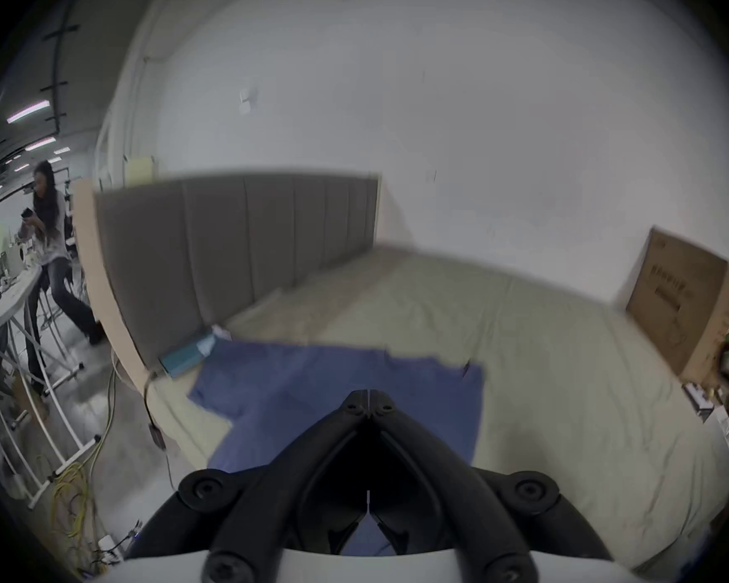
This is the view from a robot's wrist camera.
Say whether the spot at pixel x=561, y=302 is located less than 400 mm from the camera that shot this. no
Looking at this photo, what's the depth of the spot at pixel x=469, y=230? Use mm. 1059 mm
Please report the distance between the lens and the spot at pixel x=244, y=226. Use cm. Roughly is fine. 48 cm
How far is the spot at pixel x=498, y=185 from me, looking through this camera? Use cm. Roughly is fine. 92 cm
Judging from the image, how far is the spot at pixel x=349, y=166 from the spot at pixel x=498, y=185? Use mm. 785 mm
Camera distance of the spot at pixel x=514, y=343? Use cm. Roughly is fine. 50 cm
